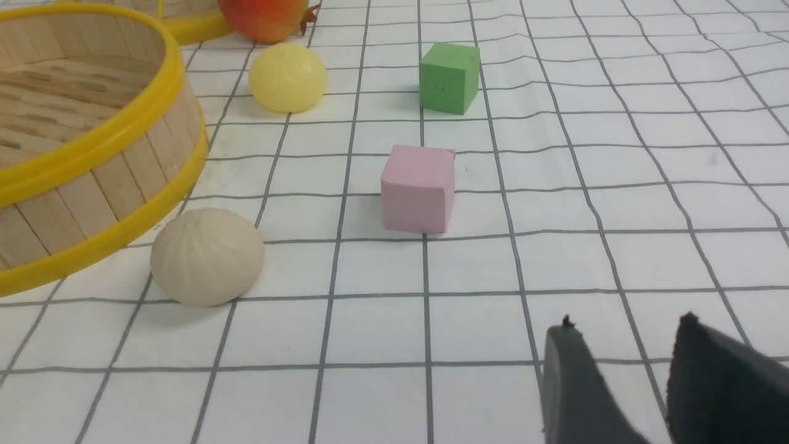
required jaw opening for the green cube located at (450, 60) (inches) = 1.7
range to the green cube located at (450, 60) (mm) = 380
